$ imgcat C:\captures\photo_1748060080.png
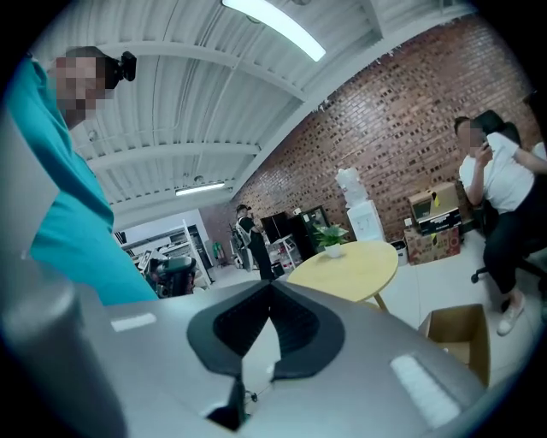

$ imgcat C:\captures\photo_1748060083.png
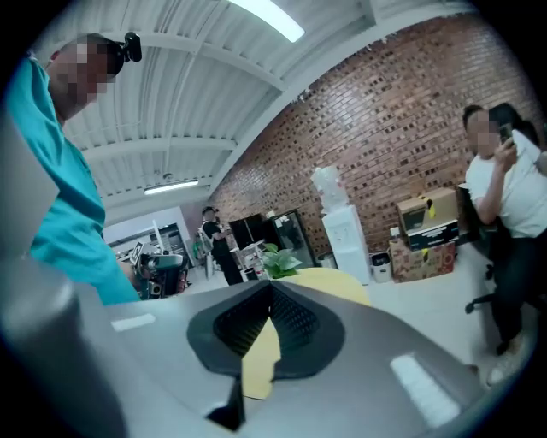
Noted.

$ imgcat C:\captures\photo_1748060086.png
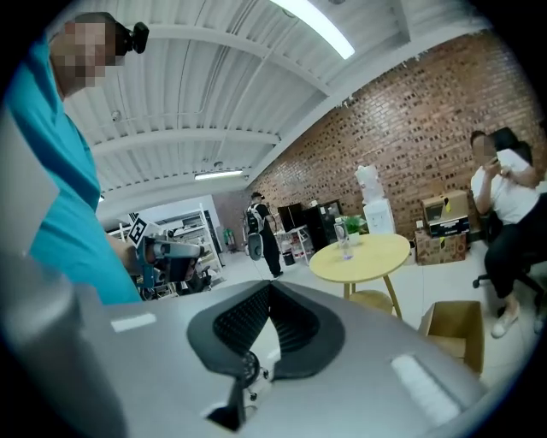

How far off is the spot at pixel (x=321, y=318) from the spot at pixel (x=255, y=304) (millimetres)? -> Straight line: 48 mm.
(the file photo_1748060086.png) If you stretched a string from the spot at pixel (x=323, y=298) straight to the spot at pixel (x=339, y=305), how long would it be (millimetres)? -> Estimated: 12 mm.
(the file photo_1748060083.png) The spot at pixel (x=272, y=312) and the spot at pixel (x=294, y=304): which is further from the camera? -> That's the spot at pixel (x=272, y=312).
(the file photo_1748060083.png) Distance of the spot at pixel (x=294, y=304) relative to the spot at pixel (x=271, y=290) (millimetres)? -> 27 mm
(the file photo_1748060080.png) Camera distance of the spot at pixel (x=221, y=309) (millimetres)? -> It's 61 mm away.
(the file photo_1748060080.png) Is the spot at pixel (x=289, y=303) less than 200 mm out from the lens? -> Yep
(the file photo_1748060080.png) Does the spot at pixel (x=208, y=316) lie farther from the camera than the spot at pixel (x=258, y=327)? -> Nope
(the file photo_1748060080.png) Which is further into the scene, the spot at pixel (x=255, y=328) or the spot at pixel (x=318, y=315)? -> It would be the spot at pixel (x=255, y=328).
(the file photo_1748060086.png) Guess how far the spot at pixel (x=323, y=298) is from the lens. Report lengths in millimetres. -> It's roughly 73 mm from the lens.
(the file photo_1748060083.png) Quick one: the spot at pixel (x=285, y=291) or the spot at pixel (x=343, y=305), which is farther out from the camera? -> The spot at pixel (x=285, y=291), by depth.
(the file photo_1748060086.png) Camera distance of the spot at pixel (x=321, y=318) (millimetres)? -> I'd estimate 56 mm.
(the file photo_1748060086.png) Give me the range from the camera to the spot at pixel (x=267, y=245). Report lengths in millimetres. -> I'd estimate 2582 mm.
